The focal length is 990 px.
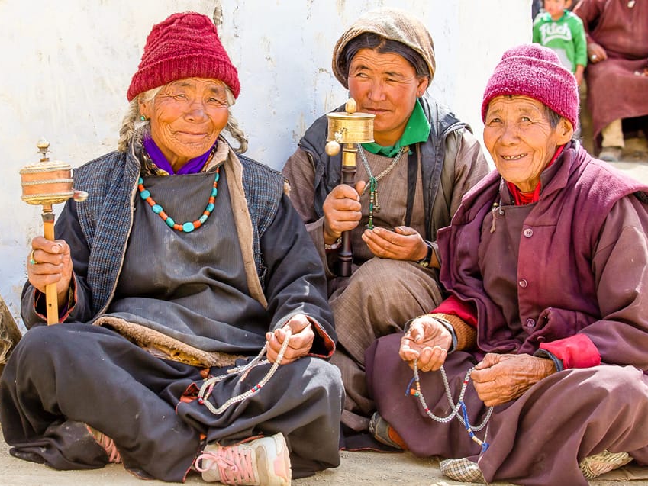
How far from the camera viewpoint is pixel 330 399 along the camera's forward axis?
10.9 feet

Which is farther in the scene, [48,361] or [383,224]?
[383,224]

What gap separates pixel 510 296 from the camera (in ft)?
12.3

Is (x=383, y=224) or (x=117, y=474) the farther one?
(x=383, y=224)

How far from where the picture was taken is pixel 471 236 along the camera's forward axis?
3.90 metres

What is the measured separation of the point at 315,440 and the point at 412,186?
140 centimetres

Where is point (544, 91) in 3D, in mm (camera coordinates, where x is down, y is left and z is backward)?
(-536, -778, -3505)

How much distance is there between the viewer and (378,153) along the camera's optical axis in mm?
4385

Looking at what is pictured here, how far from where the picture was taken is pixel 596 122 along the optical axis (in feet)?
35.9

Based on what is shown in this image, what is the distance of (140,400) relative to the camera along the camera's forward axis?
3.25 metres

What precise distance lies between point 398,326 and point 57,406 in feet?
4.50

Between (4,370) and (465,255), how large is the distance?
5.83ft

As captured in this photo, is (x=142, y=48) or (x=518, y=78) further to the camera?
(x=142, y=48)

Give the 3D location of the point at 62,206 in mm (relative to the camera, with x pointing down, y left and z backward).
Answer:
(-158, 1127, -4288)

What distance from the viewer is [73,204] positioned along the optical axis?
3.70m

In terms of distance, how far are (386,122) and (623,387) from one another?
1.63 m

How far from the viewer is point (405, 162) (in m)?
4.35

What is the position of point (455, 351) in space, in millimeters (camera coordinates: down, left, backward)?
(412, -499, -3780)

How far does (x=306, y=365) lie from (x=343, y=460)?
1.60 ft

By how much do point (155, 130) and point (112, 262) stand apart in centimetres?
53

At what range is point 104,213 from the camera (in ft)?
12.0
